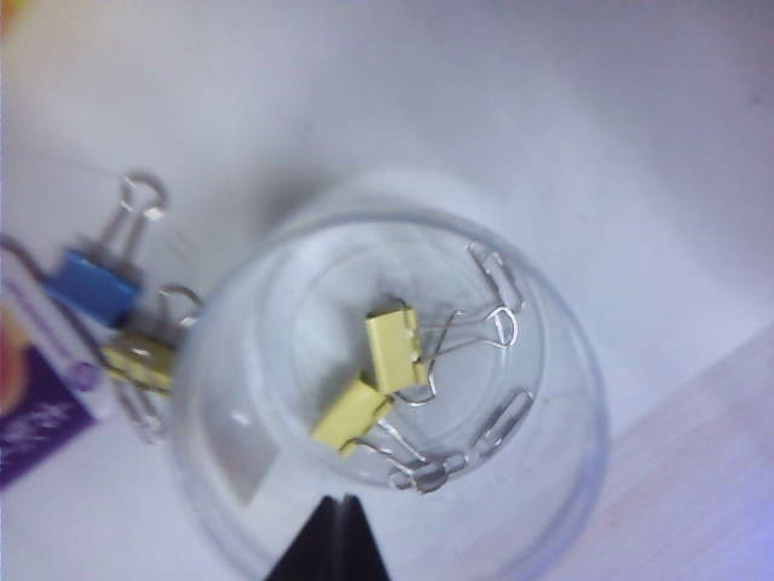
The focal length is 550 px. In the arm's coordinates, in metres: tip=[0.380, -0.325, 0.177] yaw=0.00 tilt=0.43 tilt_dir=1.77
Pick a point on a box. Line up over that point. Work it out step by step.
Box: at (399, 400)
Where the gripper would land: (390, 388)
Gap right in the picture ~ 0.002 m
Gap up in the picture ~ -0.008 m
Picture right, in the arm's axes = (cos(yaw), sin(yaw)) = (cos(0.00), sin(0.00)) = (1.000, 0.000)
Picture up, in the arm's axes = (-sin(yaw), cos(yaw)) = (0.000, 1.000)
Move = gap right * picture right + gap up * picture up = 0.002 * (1.000, 0.000) + (-0.008) * (0.000, 1.000) = (0.002, -0.008) m
Goal = tip + move = (0.380, -0.325) + (0.002, -0.008) = (0.382, -0.333) m
Distance to move = sqrt(0.002**2 + (-0.008)**2) = 0.008 m
Lined up to begin with (within 0.02 m)? 0.008 < 0.02, so yes
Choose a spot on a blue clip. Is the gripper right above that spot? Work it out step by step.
Blue clip: at (100, 280)
Where the gripper would land: (390, 388)
Gap right in the picture ~ -0.096 m
Gap up in the picture ~ 0.031 m
Picture right, in the arm's axes = (cos(yaw), sin(yaw)) = (cos(0.00), sin(0.00)) = (1.000, 0.000)
Picture up, in the arm's axes = (-sin(yaw), cos(yaw)) = (0.000, 1.000)
Move = gap right * picture right + gap up * picture up = -0.096 * (1.000, 0.000) + 0.031 * (0.000, 1.000) = (-0.096, 0.031) m
Goal = tip + move = (0.380, -0.325) + (-0.096, 0.031) = (0.284, -0.294) m
Distance to move = sqrt((-0.096)**2 + 0.031**2) = 0.101 m
Lined up (within 0.02 m)? 0.101 >= 0.02, so no
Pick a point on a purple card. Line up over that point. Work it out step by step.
Purple card: at (35, 400)
Where the gripper would land: (390, 388)
Gap right in the picture ~ -0.123 m
Gap up in the picture ~ -0.011 m
Picture right, in the arm's axes = (cos(yaw), sin(yaw)) = (cos(0.00), sin(0.00)) = (1.000, 0.000)
Picture up, in the arm's axes = (-sin(yaw), cos(yaw)) = (0.000, 1.000)
Move = gap right * picture right + gap up * picture up = -0.123 * (1.000, 0.000) + (-0.011) * (0.000, 1.000) = (-0.123, -0.011) m
Goal = tip + move = (0.380, -0.325) + (-0.123, -0.011) = (0.257, -0.336) m
Distance to move = sqrt((-0.123)**2 + (-0.011)**2) = 0.123 m
Lined up to begin with (within 0.02 m)? 0.123 >= 0.02, so no
